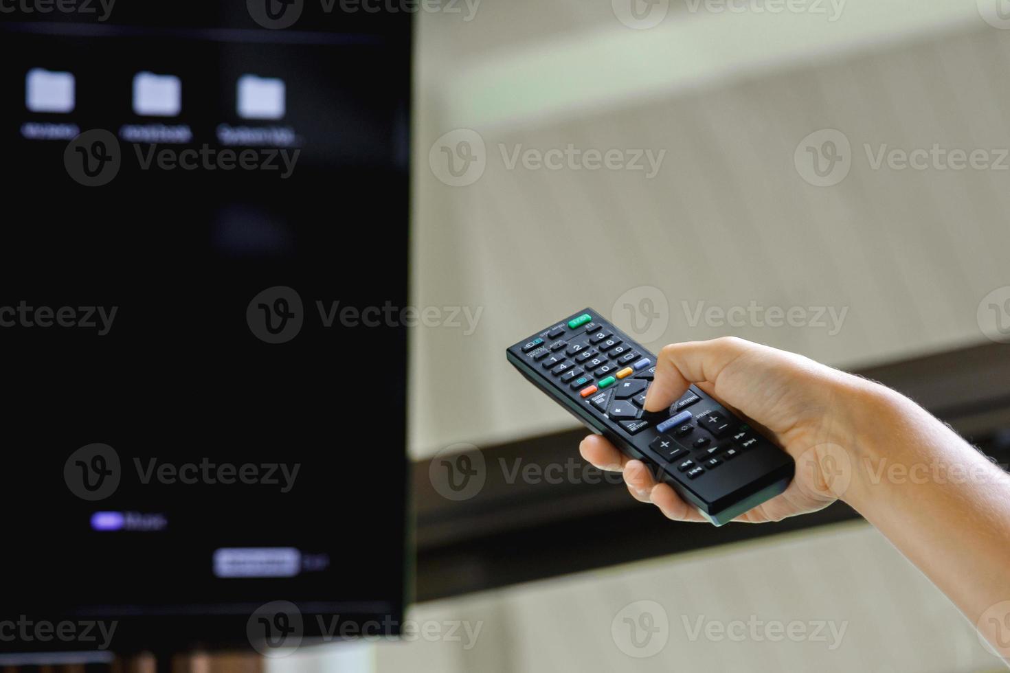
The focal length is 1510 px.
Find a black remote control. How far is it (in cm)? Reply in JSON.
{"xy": [646, 436], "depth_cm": 75.6}
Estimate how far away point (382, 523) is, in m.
0.975
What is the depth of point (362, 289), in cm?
96.8
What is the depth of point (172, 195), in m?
0.961
